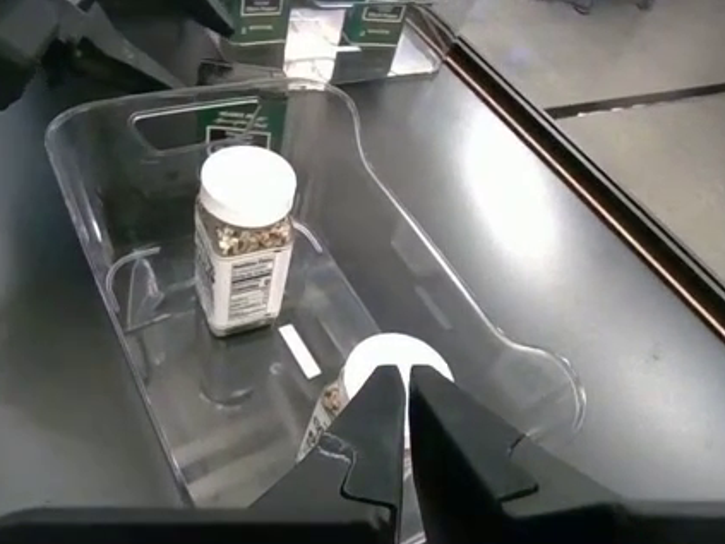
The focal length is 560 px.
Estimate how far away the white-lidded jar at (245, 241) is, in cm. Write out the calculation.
Real size ≈ 5.0 cm
Edge pixels: (196, 241), (292, 241)
Apparent size = 292 − 196 = 96 px
Distance from the camera = focal length × real size / apparent size = 560 × 5.0 / 96 = 29.2 cm
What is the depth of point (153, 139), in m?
0.312
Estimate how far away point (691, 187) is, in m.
2.211
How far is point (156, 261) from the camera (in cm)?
36.3
